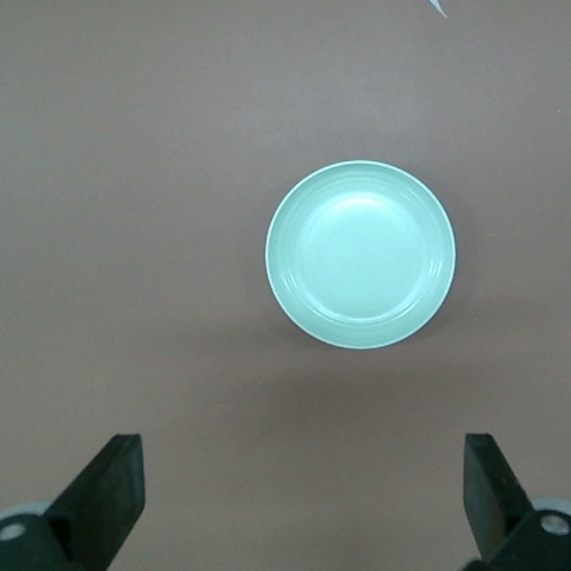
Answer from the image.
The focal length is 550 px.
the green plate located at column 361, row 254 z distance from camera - 58.2 cm
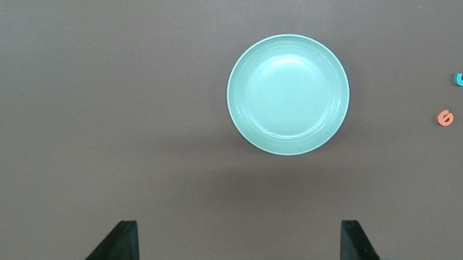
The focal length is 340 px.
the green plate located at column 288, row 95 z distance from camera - 57.0 cm
